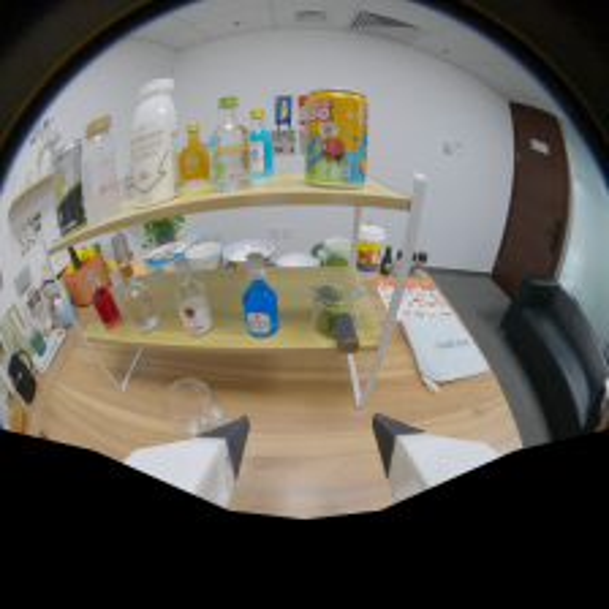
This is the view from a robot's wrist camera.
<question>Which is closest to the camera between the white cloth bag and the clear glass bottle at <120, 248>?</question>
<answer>the white cloth bag</answer>
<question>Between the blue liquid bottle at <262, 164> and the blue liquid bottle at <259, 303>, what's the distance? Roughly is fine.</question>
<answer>171 mm</answer>
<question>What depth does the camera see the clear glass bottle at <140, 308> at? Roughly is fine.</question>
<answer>257 mm</answer>
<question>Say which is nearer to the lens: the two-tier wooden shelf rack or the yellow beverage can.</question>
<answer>the yellow beverage can</answer>
